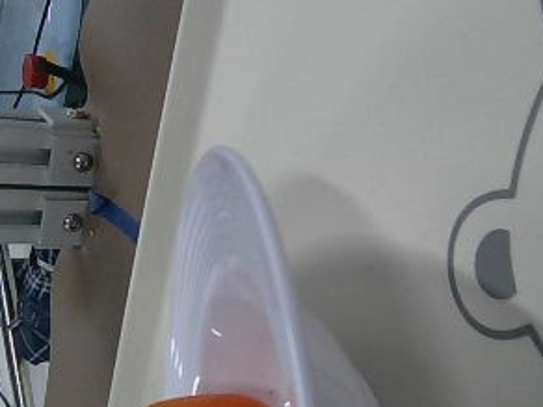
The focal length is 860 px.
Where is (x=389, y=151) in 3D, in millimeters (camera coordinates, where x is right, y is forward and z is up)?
(33, 243, 14)

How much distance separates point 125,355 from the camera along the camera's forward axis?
1.239 ft

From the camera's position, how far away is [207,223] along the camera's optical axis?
0.924 feet

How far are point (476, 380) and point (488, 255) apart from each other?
0.031 m

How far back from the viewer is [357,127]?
25.5 centimetres

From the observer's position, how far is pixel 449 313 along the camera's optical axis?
0.722 ft

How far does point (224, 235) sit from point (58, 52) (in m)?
0.504

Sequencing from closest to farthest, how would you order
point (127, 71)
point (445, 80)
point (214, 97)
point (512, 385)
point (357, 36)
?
point (512, 385)
point (445, 80)
point (357, 36)
point (214, 97)
point (127, 71)

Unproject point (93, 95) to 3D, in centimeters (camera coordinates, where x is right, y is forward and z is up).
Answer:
(-8.9, 43.6, 5.4)

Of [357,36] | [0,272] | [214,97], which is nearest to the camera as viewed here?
[357,36]

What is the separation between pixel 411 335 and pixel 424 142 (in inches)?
2.05

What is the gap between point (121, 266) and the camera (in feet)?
1.328

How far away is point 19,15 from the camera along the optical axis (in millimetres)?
837

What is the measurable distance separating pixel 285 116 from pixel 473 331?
0.353 feet

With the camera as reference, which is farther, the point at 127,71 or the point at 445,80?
the point at 127,71

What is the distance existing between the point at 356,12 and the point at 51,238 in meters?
0.235

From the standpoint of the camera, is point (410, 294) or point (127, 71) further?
point (127, 71)

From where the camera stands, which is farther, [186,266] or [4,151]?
[4,151]

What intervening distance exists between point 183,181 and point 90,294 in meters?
0.121

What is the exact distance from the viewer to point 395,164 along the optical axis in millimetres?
241

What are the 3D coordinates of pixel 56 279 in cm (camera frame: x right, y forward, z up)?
(-12.1, 48.2, -4.3)

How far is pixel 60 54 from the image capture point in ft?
2.362

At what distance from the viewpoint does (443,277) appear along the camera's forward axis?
0.222m
